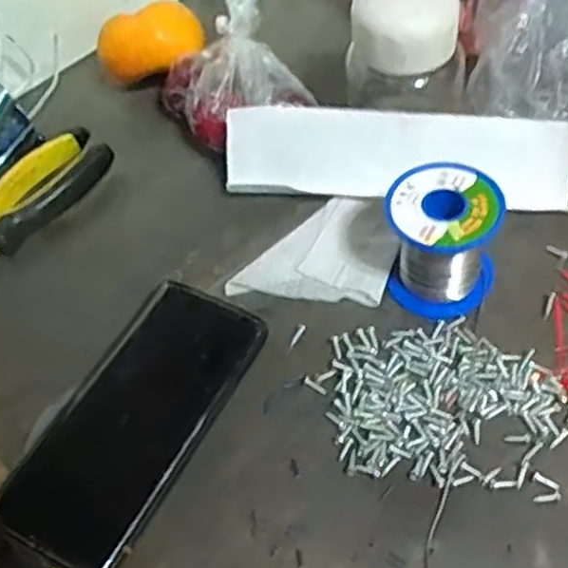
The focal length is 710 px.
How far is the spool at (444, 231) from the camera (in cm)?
41.1
